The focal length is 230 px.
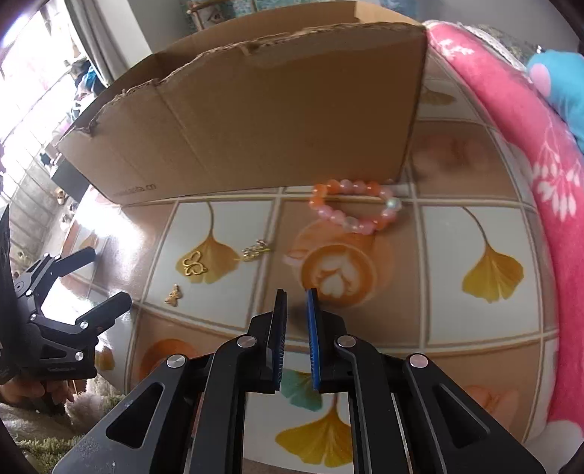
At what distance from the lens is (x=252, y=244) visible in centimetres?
15.1

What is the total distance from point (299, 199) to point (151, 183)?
0.430 ft

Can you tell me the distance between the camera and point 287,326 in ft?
0.401

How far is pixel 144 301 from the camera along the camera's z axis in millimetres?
146

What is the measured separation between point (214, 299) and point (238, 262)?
0.029 m

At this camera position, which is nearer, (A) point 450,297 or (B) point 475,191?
(A) point 450,297

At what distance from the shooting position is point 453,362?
0.296 ft

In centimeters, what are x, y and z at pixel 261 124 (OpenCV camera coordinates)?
(-1.7, -6.4, 11.9)

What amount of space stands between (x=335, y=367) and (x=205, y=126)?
0.138m

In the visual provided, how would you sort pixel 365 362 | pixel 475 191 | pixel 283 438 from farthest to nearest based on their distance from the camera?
1. pixel 475 191
2. pixel 283 438
3. pixel 365 362

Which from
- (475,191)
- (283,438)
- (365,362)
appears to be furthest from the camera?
(475,191)

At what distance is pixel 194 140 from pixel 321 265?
0.370ft

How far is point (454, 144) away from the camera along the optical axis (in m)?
0.152

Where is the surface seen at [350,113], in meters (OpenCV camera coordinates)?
(0.030, -0.065, 0.107)

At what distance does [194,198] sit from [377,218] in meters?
0.146

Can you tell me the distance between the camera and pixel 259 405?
10.2 centimetres

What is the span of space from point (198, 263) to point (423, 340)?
5.94 inches

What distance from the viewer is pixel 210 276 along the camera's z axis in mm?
146

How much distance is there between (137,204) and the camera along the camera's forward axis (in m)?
0.200

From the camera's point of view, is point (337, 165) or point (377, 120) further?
point (337, 165)

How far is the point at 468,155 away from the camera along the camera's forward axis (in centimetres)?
14.3

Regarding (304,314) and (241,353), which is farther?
(304,314)

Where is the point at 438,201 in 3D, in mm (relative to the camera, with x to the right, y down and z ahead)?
(101, -26, 137)
